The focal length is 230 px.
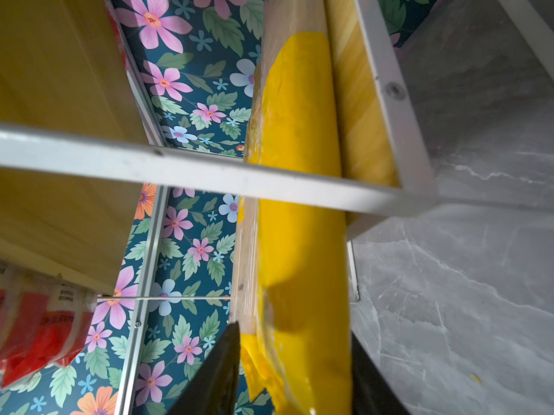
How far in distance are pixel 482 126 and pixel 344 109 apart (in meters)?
0.178

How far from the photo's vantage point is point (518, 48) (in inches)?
6.76

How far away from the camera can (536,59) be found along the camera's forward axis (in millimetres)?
160

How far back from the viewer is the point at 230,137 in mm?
621

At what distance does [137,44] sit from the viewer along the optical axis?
368mm

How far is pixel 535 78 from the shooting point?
16.0cm

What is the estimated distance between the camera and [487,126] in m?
0.191

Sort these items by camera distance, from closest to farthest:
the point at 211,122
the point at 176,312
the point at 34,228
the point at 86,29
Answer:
the point at 34,228, the point at 86,29, the point at 211,122, the point at 176,312

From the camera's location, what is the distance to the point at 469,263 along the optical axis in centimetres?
19.7

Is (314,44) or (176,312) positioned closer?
(314,44)

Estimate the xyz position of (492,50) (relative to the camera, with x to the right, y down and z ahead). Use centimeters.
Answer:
(18.7, -12.8, 19.1)

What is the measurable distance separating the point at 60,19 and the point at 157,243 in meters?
0.563

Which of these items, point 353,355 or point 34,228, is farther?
point 34,228

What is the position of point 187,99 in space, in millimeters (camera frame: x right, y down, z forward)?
(-185, -213, 483)

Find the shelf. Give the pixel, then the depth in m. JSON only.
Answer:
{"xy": [188, 168], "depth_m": 0.053}

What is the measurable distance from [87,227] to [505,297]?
345 millimetres

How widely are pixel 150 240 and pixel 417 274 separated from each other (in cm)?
63.2

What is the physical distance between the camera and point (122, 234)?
0.286 metres
